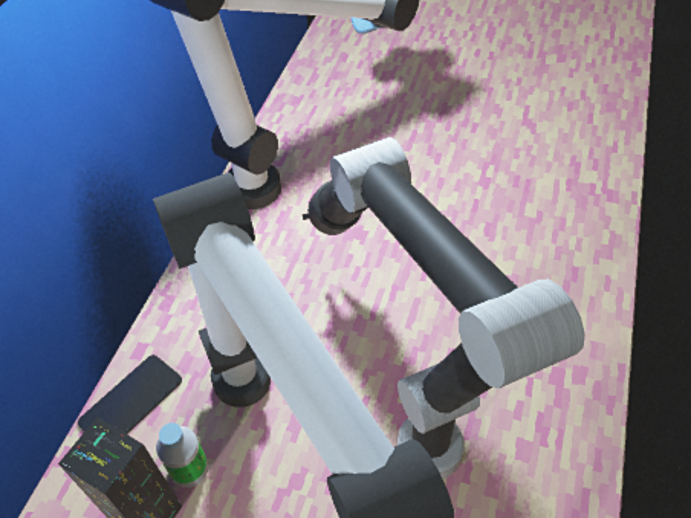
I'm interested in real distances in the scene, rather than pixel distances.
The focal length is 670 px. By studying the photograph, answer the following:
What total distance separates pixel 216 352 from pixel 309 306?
0.247 metres

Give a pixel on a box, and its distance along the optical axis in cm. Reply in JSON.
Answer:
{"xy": [123, 482], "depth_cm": 73.5}

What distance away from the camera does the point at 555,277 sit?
44.65 inches

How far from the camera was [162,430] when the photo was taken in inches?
33.51

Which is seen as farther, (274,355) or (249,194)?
(249,194)

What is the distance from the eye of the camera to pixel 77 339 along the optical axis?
124.0 centimetres

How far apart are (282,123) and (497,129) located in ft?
1.439

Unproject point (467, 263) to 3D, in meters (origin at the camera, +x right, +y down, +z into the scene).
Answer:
(0.107, 0.004, 0.606)

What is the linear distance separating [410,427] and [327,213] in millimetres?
315

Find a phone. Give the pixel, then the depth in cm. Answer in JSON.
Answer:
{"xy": [135, 396], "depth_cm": 100.2}

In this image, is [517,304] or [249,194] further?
[249,194]

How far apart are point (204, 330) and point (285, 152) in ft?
1.798

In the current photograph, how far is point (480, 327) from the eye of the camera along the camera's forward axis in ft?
1.772

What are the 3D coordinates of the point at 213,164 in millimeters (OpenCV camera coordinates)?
(-329, -236, 1667)

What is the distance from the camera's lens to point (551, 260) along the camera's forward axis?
3.796 ft

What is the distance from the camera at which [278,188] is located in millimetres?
1266

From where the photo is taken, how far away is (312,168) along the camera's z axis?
132.4 centimetres

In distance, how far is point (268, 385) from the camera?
3.292 ft

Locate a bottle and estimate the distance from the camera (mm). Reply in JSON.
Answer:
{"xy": [181, 454], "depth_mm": 855}
